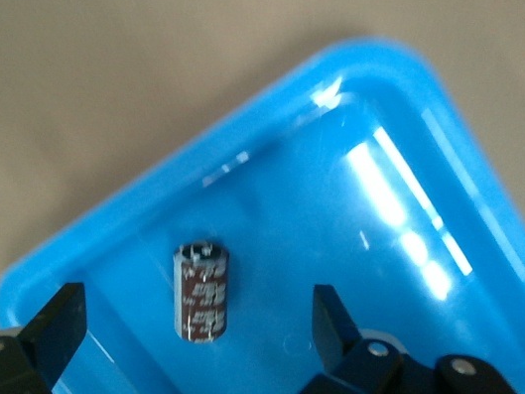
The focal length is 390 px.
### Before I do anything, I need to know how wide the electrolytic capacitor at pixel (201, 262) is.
roughly 1.0 in

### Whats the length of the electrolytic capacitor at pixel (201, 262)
roughly 2.1 in

